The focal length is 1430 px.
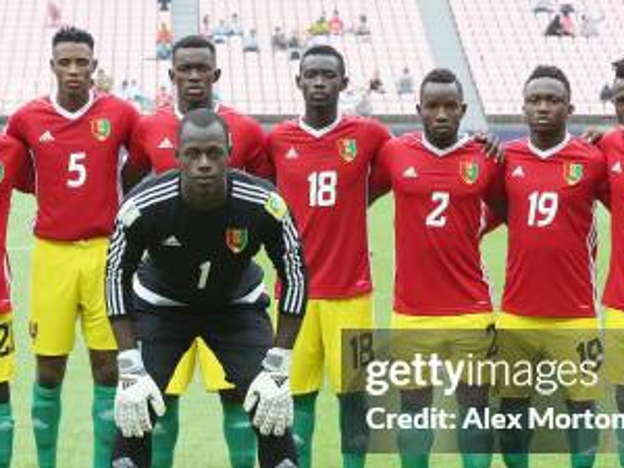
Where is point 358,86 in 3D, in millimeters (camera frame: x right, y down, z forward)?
(1256, -3986, 38741)

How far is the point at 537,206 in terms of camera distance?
6.90 meters

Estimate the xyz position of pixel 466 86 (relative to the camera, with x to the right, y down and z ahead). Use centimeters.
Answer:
(420, -401, 3920)

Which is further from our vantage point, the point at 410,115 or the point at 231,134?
the point at 410,115

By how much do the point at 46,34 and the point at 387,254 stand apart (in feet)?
83.3

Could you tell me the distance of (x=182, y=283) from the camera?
614 centimetres

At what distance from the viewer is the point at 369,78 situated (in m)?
39.2

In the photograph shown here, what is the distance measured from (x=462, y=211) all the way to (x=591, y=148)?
70cm

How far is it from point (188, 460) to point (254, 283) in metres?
2.16

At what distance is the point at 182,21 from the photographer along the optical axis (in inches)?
1666

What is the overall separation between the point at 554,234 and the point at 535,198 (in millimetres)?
191

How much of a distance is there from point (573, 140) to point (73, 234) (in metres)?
2.50

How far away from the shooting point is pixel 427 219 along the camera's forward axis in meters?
6.90

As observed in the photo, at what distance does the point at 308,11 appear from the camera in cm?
4283

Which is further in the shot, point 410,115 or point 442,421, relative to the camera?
point 410,115

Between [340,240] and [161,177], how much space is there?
1.29m

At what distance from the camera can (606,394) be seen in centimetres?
752

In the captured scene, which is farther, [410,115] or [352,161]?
[410,115]

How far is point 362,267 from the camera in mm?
7065

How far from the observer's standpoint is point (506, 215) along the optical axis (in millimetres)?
7119

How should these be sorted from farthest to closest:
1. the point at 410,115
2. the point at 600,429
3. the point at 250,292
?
the point at 410,115 → the point at 600,429 → the point at 250,292

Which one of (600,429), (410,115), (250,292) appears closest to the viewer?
(250,292)

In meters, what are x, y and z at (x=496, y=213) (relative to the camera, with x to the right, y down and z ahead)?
(0.91, -0.10, 7.17)
